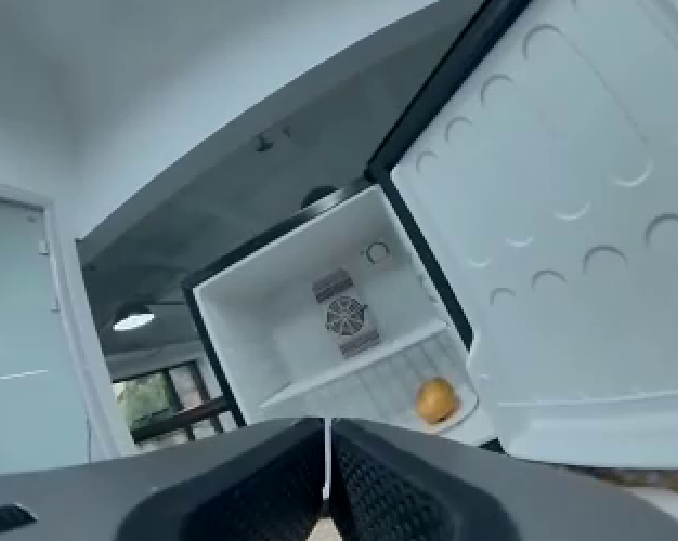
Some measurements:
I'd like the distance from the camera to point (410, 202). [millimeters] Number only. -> 390
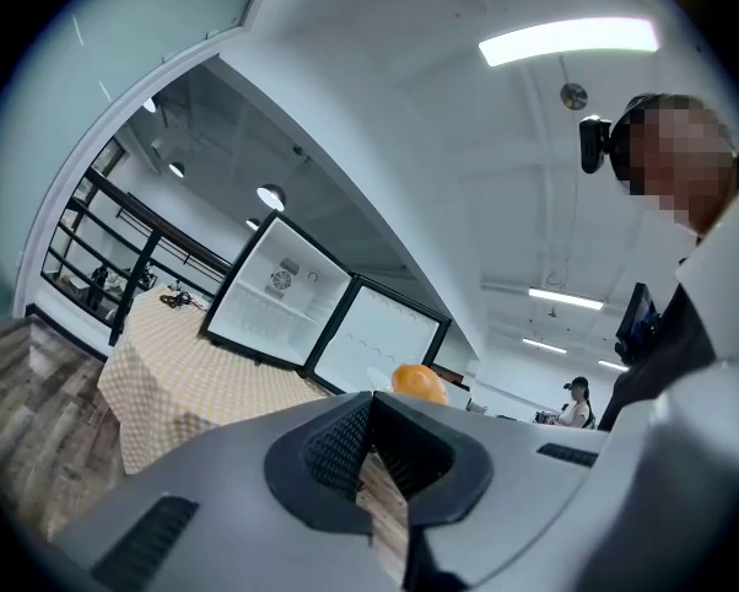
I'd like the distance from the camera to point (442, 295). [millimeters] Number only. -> 2778
